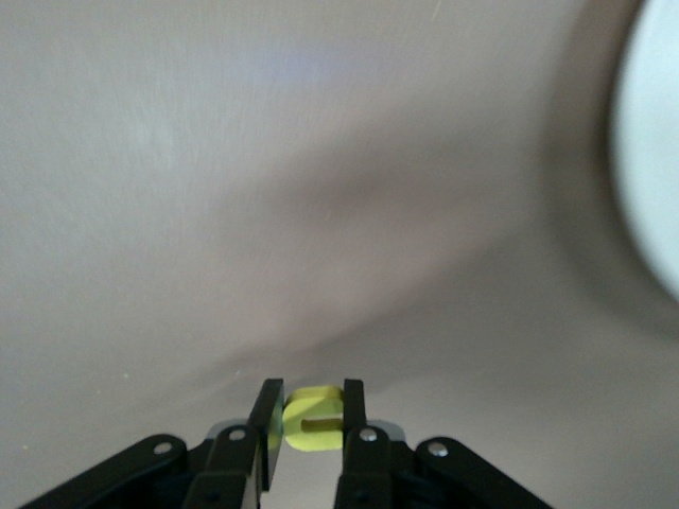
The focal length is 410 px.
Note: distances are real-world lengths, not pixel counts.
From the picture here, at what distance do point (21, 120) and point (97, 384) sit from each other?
11.6 cm

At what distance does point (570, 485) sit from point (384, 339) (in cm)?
13.1

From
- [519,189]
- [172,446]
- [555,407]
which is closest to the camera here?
[172,446]

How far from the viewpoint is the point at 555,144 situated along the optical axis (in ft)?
0.547

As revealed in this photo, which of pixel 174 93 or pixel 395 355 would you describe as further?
pixel 395 355

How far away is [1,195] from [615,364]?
0.280 metres

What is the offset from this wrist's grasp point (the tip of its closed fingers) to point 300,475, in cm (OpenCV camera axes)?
(-1.0, 5.0, 3.9)

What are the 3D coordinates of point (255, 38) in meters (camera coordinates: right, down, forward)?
(-0.033, -0.082, 0.154)

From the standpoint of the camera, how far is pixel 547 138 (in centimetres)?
16.6

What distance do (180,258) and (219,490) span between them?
10.6 cm

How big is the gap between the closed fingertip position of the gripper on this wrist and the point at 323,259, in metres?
0.060

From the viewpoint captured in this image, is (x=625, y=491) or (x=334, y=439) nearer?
(x=334, y=439)

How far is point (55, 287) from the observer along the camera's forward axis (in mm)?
174

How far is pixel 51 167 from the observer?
162mm

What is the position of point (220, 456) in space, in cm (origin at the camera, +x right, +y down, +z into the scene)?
(-3.3, 5.4, 10.9)

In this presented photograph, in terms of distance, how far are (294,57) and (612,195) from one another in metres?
0.143

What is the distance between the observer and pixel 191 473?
0.356 feet

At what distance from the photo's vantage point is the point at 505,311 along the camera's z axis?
0.607 feet

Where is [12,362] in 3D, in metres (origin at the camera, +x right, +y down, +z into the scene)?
(-0.147, 0.047, 0.182)

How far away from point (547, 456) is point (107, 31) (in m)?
0.272

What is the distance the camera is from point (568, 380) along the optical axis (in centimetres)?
19.5

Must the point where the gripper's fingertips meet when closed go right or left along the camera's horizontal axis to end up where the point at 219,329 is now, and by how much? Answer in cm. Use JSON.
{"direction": "left", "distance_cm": 4.4}

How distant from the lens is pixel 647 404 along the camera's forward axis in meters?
0.200

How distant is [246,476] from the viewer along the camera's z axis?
95mm

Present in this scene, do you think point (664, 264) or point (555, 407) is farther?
point (555, 407)

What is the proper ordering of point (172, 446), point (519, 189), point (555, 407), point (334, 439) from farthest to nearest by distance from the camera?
point (555, 407) → point (519, 189) → point (334, 439) → point (172, 446)

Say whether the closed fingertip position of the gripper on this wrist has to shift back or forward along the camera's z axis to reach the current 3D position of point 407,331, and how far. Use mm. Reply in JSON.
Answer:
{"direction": "forward", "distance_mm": 22}
